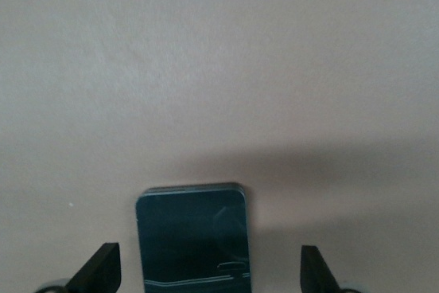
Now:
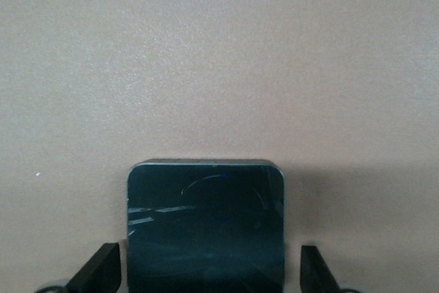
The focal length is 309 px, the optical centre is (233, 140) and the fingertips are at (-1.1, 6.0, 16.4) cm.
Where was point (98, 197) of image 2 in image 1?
[115, 217]
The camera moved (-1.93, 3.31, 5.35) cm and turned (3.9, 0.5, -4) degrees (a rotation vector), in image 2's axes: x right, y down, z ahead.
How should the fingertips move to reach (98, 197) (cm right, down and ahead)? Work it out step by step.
Match in image 1: (115, 217)
Lens distortion: small
Without the rotation = (115, 217) rotated by (-3.9, -0.5, 4) degrees = (104, 231)
Disparity in y = 231 - 197 = 34 px
Pixels from centre = 231 - 140 = 91 px
Depth = (focal length · move down - pixels from centre · move ahead) / disparity = (309 · 3.31 - 91 · 5.35) / 34 = (1022.79 - 486.85) / 34 = 535.94 / 34 = 15.8 cm
Right of the camera = (x - centre x) · depth / focal length = (98 - 233) · 15.8 / 309 = -6.9 cm
Down from the camera = (y - centre y) · depth / focal length = (197 - 140) · 15.8 / 309 = 2.9 cm
Offset = (right, down, depth) - fingertips = (-6.9, 2.9, 15.8) - (-1.1, 6.0, 16.4) = (-5.8, -3.1, -0.6) cm
Between the fingers? no
